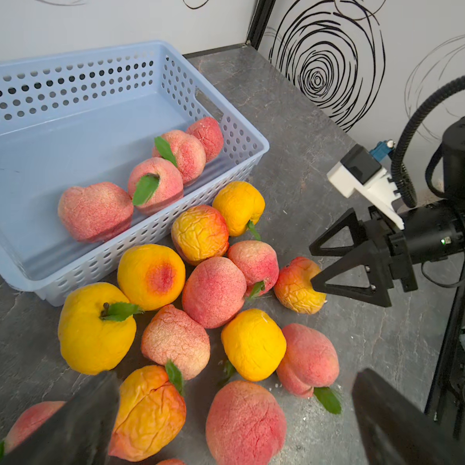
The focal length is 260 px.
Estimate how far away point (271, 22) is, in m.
0.712
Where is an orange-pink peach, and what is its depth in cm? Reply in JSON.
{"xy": [246, 423], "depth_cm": 22.2}
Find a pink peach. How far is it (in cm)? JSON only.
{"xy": [214, 285], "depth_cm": 27.2}
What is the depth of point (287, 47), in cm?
71.7
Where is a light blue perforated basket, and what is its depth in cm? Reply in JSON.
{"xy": [18, 129], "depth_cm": 35.6}
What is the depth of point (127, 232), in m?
0.257
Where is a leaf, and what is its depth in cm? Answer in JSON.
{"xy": [146, 187], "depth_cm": 29.5}
